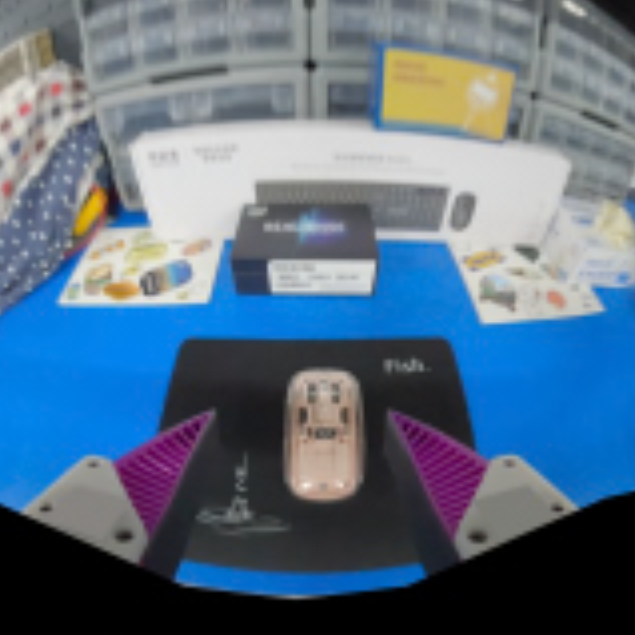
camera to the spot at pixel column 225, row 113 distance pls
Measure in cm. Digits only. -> 35.5
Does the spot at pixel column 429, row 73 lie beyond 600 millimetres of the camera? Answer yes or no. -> No.
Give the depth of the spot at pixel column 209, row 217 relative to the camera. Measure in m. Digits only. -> 0.399
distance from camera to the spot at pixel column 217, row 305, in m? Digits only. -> 0.359
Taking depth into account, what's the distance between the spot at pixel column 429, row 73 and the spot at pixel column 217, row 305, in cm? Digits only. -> 32.3
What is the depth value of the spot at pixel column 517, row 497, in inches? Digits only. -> 3.1
